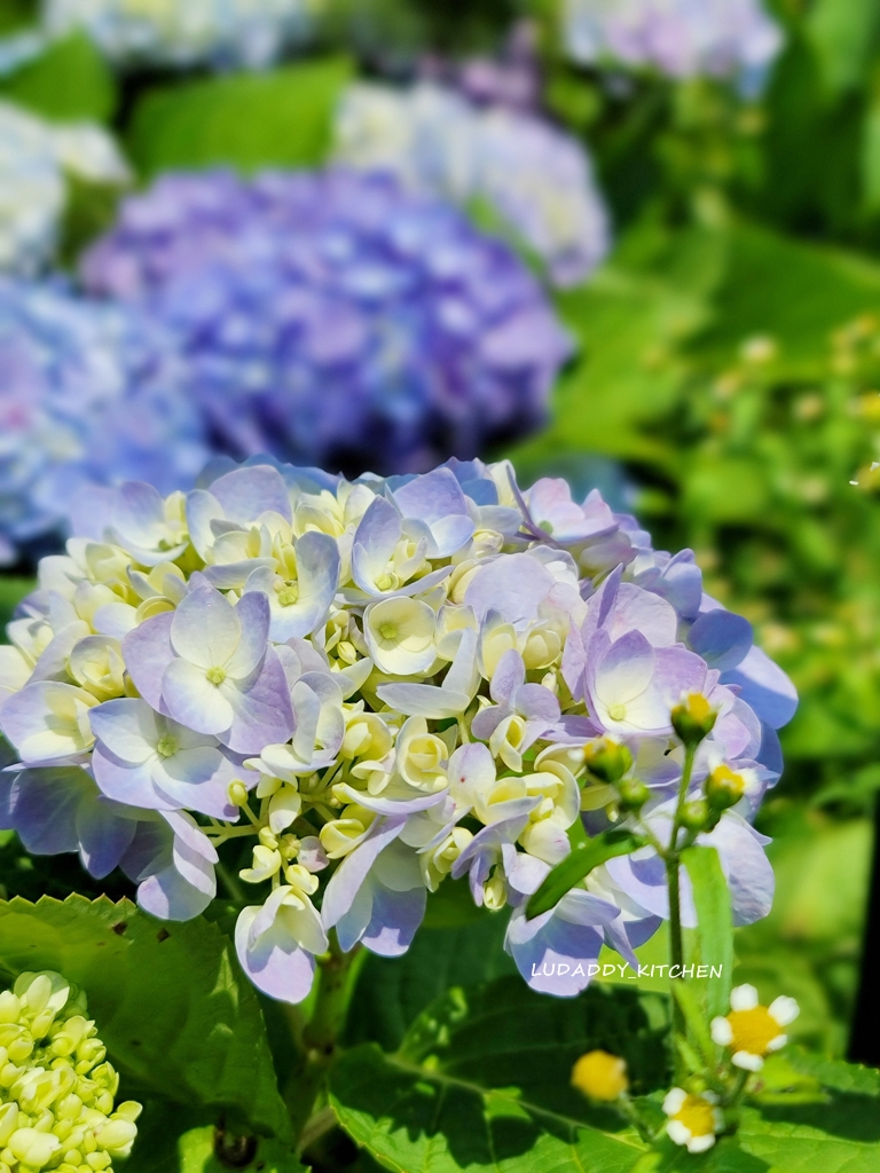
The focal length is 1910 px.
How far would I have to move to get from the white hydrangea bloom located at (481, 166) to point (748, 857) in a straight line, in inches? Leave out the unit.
20.7
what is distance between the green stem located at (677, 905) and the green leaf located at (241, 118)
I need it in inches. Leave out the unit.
23.2
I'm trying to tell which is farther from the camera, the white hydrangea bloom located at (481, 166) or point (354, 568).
white hydrangea bloom located at (481, 166)
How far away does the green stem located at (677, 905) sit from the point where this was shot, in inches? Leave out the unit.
16.2
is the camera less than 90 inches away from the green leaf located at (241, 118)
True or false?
True.
